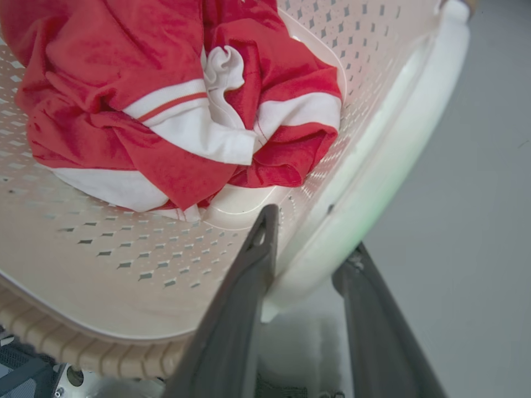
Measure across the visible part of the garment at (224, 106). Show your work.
True size ≈ 24.5 cm
Opposite edges: (20, 106), (340, 106)
Apparent size = 340 − 20 = 320 px
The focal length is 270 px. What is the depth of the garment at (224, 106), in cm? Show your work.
Distance from the camera = focal length × true size / apparent size = 270 × 24.5 / 320 = 20.7 cm
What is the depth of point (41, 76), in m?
0.195
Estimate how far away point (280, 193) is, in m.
0.245
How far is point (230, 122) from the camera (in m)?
0.209
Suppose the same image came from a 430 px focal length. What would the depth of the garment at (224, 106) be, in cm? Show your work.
Distance from the camera = focal length × true size / apparent size = 430 × 24.5 / 320 = 32.9 cm
